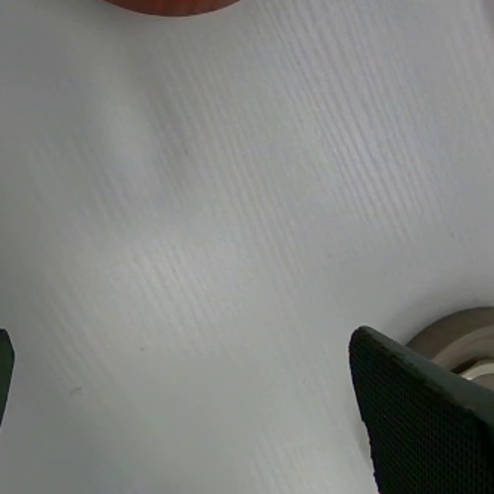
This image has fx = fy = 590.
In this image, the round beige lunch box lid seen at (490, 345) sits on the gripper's right.
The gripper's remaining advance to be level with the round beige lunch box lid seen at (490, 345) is 3.3 inches.
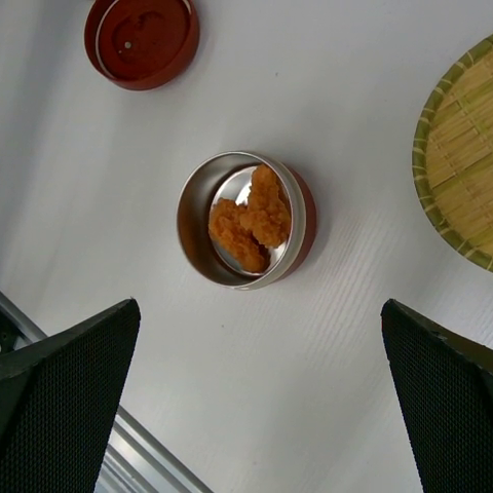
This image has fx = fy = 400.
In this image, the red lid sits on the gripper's left.
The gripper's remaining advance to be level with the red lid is 13.3 inches.
